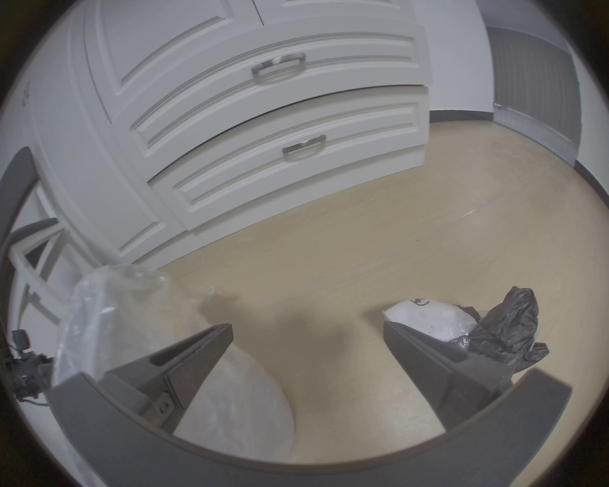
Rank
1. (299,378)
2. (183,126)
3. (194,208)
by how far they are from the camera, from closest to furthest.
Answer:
(299,378) < (183,126) < (194,208)

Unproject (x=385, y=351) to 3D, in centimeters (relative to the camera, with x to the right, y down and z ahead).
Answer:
(11.3, 14.9, 18.9)

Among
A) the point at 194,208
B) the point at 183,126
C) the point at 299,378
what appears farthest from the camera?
the point at 194,208

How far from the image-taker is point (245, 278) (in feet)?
1.172

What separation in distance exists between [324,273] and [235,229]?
0.324 metres

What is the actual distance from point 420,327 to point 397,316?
0.028 metres

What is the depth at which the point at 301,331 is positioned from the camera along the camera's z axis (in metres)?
0.248

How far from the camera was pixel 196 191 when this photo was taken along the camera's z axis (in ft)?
1.187

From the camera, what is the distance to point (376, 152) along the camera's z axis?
0.395 metres

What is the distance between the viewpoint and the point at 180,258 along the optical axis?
501 mm

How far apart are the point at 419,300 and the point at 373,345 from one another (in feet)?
0.315

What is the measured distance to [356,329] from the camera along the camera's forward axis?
0.738 ft

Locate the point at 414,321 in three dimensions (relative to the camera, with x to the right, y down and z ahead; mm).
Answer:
(114, 79, 141)

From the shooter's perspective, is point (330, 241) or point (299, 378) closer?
point (299, 378)

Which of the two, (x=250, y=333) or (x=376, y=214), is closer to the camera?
(x=250, y=333)

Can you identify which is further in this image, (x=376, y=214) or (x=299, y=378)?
(x=376, y=214)

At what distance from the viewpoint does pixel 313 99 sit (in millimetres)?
281

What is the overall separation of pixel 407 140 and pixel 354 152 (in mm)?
183

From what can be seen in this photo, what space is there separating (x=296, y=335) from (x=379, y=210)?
0.331 meters

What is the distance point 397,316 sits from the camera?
14.8cm

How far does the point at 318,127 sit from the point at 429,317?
408mm

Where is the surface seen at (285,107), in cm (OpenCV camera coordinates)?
(-4.0, -28.9, 28.4)

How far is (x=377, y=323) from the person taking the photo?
0.720 ft
